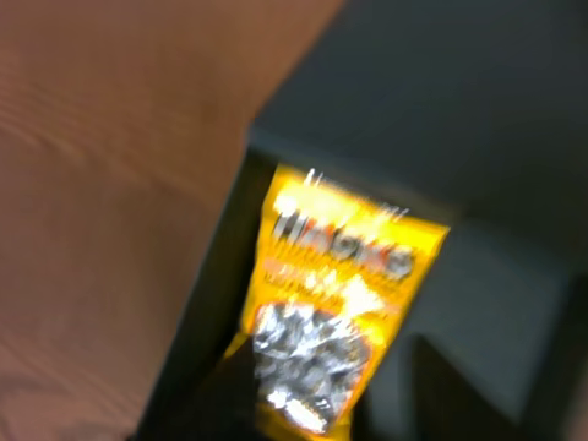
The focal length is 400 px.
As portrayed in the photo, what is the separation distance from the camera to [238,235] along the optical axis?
9.95 inches

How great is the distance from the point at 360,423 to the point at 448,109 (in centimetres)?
20.8

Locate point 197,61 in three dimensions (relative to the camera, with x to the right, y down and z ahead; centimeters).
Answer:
(-8.0, -13.4, 34.3)

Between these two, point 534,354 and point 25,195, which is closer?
point 534,354

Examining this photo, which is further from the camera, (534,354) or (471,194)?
(534,354)

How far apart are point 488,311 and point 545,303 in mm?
35

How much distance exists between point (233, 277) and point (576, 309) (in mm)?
216

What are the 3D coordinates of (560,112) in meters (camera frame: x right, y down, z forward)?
(0.169, -0.069, 0.236)

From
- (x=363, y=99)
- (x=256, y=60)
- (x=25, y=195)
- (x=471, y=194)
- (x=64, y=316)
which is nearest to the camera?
(x=471, y=194)

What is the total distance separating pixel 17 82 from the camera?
410 millimetres

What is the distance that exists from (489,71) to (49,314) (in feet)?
1.294

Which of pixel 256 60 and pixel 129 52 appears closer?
pixel 256 60

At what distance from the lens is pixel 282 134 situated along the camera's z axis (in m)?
0.223

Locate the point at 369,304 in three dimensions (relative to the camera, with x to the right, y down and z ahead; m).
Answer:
(0.047, 0.051, 0.240)

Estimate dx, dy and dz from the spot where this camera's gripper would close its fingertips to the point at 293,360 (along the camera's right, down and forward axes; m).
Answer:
(-0.008, 0.053, 0.153)

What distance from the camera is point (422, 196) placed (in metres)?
0.193

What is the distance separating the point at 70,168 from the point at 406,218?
0.303m

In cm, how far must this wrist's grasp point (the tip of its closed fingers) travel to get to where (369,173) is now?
12.6

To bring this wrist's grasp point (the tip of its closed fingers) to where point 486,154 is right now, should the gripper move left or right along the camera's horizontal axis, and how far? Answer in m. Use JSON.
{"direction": "right", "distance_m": 0.096}

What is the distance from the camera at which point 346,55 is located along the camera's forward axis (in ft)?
0.833

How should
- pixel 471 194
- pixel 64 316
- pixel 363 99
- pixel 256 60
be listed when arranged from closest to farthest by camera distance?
pixel 471 194 < pixel 363 99 < pixel 256 60 < pixel 64 316

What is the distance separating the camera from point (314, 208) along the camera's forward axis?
0.258 m

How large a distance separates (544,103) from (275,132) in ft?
0.562

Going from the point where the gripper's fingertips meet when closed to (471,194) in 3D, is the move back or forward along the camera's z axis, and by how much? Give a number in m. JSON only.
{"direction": "forward", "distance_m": 0.101}

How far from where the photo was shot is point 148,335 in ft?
1.068

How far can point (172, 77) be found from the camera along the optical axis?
1.147 feet

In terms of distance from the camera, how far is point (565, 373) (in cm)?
22.6
